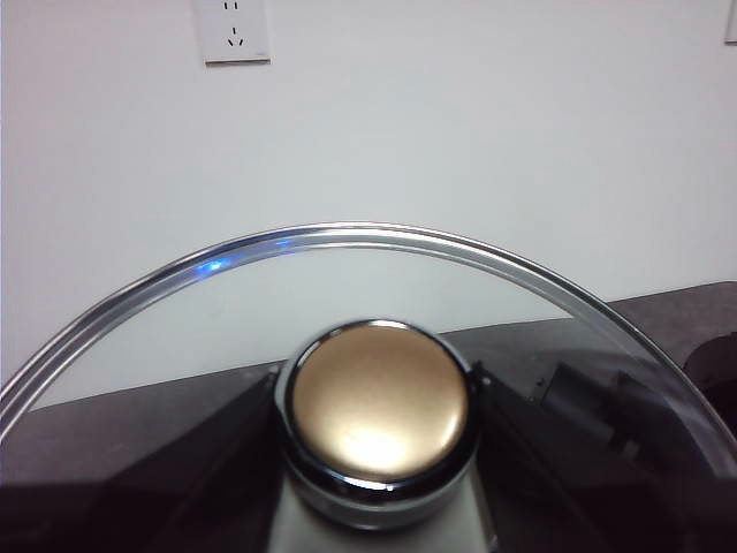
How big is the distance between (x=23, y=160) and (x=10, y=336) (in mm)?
250

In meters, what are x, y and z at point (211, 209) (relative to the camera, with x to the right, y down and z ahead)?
(-0.231, -0.095, 0.730)

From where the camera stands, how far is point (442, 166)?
2.644 feet

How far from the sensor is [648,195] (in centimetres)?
94.5

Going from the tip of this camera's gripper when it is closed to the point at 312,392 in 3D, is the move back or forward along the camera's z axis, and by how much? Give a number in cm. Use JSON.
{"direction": "back", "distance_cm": 3.2}

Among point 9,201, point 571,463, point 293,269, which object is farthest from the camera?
point 293,269

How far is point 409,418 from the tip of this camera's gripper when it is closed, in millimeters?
35

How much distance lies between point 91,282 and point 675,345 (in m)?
0.899

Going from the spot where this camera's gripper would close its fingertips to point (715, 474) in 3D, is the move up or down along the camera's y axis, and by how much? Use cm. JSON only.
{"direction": "down", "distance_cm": 4.8}

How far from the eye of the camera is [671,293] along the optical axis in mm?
1038

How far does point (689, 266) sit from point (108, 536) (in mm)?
1168

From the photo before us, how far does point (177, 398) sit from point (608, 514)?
827 millimetres

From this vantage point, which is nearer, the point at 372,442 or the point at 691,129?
the point at 372,442

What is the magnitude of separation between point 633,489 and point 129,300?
21.0 cm

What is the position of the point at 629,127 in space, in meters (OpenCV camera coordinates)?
(0.419, -0.250, 0.875)

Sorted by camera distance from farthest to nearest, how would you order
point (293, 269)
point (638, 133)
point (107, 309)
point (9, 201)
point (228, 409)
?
point (638, 133), point (293, 269), point (9, 201), point (107, 309), point (228, 409)

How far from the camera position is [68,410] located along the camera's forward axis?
0.783 meters

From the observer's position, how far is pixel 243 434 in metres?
0.095

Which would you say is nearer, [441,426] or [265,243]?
[441,426]

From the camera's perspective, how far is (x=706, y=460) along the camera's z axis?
204mm

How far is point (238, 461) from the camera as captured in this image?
91mm

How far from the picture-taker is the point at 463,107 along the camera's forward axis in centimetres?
77.7

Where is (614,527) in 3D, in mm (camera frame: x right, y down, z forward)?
(28, 30, 63)

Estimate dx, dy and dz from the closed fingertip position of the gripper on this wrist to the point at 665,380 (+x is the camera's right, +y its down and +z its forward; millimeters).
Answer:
(124, 18, 94)

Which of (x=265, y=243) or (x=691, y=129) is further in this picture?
(x=691, y=129)

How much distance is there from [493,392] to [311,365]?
4.0cm

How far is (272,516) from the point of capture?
4.31 inches
